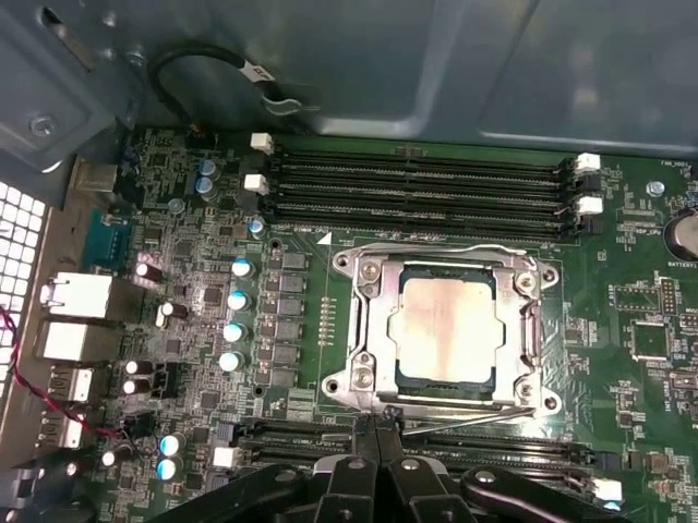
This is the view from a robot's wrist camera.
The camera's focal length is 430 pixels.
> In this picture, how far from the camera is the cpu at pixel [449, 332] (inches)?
Around 7.3 inches
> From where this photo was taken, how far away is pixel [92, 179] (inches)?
Around 7.3 inches
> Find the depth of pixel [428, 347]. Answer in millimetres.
Around 185 millimetres
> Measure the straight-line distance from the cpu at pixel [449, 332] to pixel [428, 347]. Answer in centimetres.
Around 1.1 centimetres
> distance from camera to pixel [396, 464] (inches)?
Around 4.4 inches
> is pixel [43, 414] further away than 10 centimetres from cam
Yes
